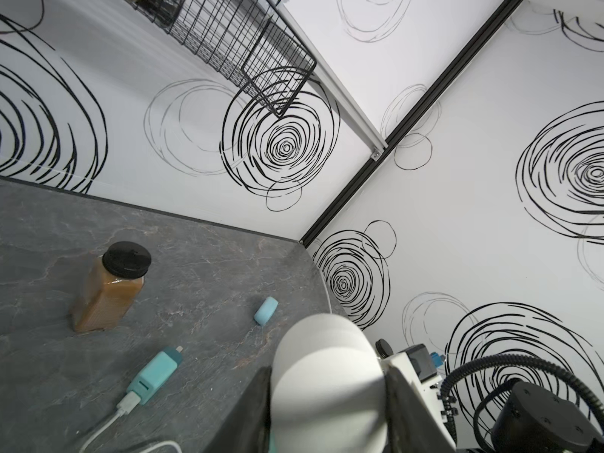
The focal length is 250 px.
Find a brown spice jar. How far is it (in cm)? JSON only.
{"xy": [107, 289], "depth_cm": 27.2}
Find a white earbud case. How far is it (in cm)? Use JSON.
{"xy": [324, 353], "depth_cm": 8.1}
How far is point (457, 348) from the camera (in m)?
0.657
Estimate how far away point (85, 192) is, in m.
0.455
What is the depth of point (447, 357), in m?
0.666
